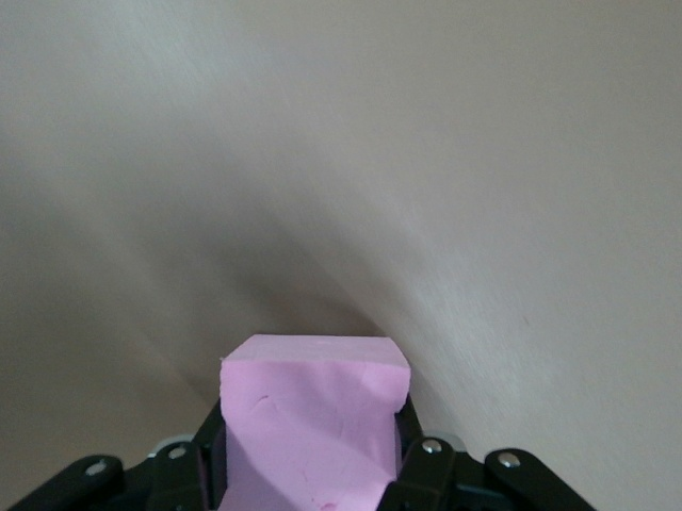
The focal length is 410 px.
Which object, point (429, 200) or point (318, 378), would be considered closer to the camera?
point (318, 378)

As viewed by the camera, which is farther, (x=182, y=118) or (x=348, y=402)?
(x=182, y=118)

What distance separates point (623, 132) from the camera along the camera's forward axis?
0.198m

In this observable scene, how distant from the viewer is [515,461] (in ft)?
0.338

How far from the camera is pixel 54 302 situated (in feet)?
0.672

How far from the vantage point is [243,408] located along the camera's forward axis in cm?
12.9

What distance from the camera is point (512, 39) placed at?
20.4 cm

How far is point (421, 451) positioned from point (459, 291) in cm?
9.8

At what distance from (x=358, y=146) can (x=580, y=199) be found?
110 millimetres

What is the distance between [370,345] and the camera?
0.166m

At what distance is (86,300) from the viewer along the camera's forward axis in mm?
204

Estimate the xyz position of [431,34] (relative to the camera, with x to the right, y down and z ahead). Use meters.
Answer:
(0.044, -0.112, 0.206)

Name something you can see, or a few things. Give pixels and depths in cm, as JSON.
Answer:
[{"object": "pink block", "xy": [314, 419], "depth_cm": 13.0}]

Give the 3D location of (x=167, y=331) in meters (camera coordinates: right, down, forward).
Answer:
(-0.086, 0.036, 0.201)

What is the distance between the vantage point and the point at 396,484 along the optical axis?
92 mm

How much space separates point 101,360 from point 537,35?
270 mm

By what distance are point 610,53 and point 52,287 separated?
30.1 cm

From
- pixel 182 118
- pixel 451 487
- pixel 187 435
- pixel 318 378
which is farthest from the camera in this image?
pixel 182 118
